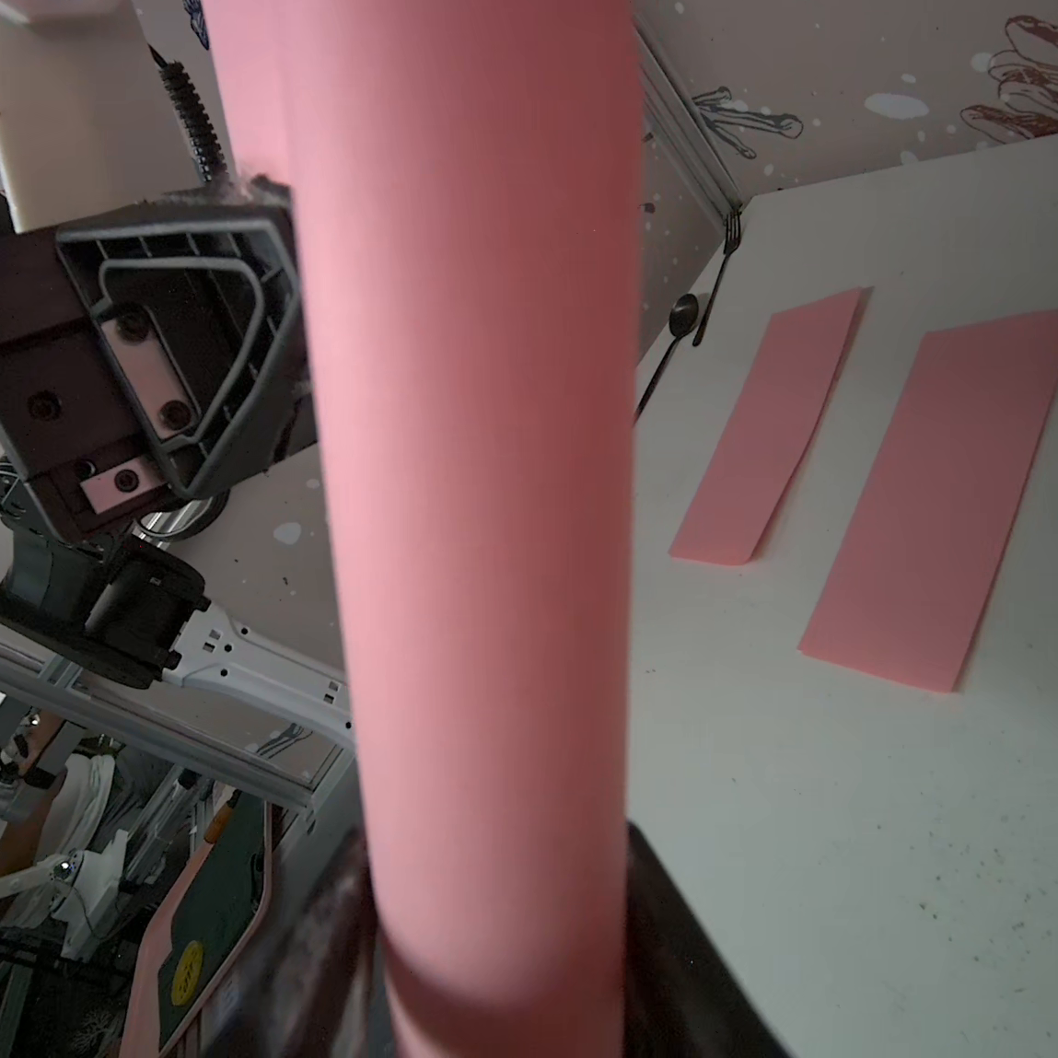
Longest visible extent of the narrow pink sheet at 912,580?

0.299 m

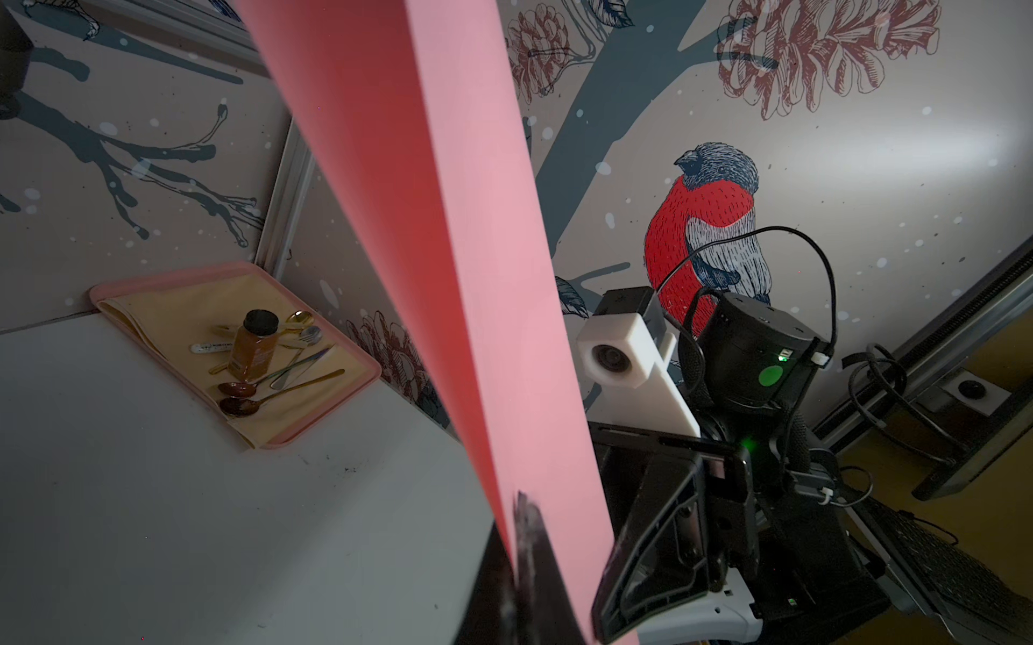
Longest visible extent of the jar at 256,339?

0.112 m

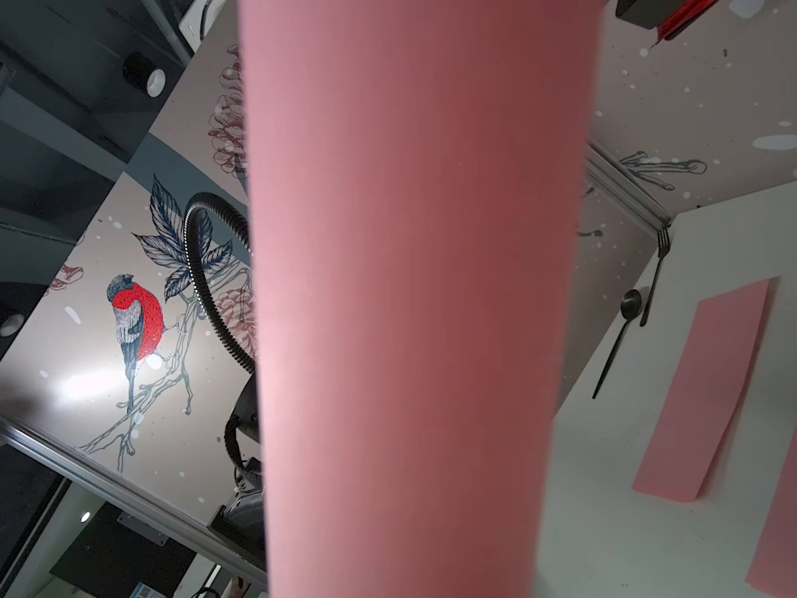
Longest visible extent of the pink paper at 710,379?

0.303 m

